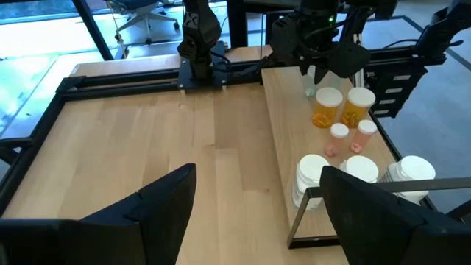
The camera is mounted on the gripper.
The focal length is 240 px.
the white bottle near (413,168) left/right of gripper: Right
L/R offset from the gripper to the round cap near (329,98): 0.149 metres to the right
the round cap near (329,98) ahead of fingertips along the gripper's pointing direction: 0.316 metres
the white cap near (366,126) lateral displacement from the gripper axis: 0.193 metres to the right
gripper advance to level with the white bottle near (413,168): 0.169 metres
